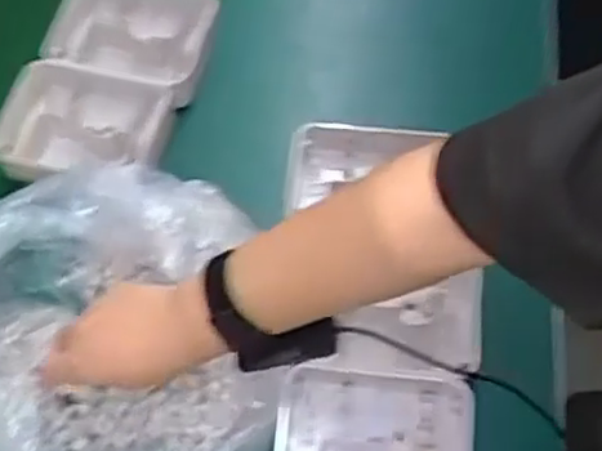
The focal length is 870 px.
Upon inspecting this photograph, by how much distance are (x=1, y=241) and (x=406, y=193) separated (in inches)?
11.28

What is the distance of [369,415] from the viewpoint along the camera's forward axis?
2.079 ft

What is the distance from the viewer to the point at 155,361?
1.742 ft

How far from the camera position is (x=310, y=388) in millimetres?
637

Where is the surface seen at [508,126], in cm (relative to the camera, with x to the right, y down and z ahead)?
(9.5, -4.5, 40.1)

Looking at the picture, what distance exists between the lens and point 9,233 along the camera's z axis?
1.916ft

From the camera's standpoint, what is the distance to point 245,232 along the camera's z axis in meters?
0.65

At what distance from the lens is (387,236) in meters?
0.47

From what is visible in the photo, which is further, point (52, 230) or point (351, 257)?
point (52, 230)

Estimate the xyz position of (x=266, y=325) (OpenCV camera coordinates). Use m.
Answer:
(-0.021, 0.059, 0.521)

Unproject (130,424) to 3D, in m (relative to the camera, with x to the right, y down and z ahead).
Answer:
(-0.121, 0.141, 0.623)

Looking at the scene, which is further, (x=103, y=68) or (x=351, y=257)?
(x=103, y=68)

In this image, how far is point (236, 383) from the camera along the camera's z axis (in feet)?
2.01

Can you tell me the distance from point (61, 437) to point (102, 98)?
275mm

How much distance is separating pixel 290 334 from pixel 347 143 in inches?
9.00

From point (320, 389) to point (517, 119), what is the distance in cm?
30.3

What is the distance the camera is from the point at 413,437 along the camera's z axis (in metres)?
0.63

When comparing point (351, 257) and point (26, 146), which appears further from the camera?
point (26, 146)

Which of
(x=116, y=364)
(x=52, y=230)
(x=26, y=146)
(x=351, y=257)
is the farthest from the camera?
(x=26, y=146)

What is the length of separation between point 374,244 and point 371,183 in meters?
0.03

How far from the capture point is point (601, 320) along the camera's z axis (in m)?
0.43

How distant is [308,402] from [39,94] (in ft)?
1.09

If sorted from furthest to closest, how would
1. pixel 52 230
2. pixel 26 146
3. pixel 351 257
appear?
pixel 26 146, pixel 52 230, pixel 351 257
